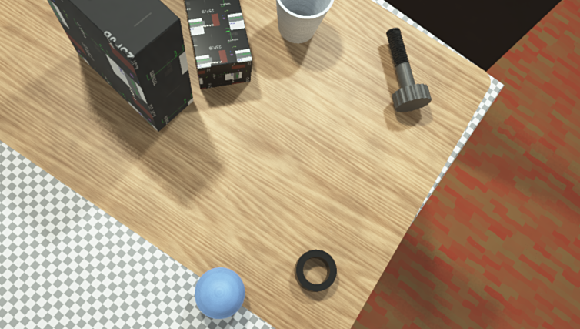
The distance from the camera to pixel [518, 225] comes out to 60.8 inches.
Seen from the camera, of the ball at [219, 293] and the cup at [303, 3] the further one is the cup.
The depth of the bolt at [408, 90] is 26.9 inches.
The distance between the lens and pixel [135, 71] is 20.1 inches.
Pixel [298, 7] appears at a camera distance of 29.0 inches.
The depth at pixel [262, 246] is 25.8 inches.
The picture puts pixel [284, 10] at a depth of 25.7 inches.
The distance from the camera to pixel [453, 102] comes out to 29.0 inches.
